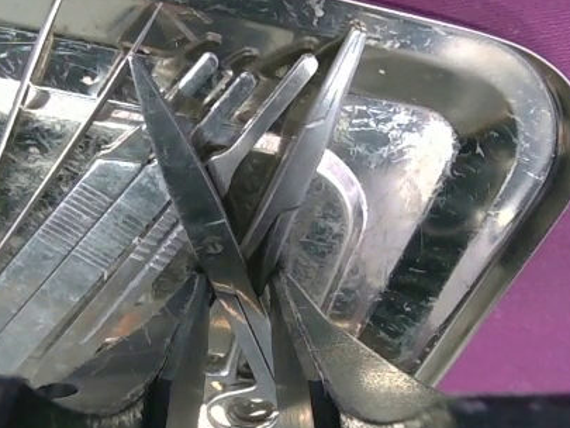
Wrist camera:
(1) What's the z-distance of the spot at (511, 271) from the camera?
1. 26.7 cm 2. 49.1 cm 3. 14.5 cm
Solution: 3
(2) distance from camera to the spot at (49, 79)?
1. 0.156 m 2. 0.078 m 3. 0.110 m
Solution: 3
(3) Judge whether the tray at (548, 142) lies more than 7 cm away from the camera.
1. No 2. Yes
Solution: 2
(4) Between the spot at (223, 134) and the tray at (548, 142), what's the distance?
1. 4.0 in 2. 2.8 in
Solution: 2
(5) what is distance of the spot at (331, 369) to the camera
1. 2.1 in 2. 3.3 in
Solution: 2
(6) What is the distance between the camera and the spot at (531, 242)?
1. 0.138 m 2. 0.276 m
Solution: 1
